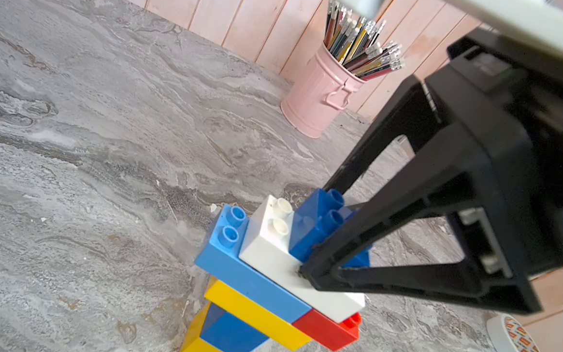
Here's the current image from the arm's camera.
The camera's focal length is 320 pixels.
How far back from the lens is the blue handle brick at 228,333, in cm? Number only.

17.9

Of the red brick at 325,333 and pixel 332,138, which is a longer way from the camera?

pixel 332,138

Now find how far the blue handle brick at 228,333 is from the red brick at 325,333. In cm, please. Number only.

5.9

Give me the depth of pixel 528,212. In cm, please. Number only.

9.4

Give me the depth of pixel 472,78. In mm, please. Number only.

125

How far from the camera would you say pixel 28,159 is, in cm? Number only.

24.0

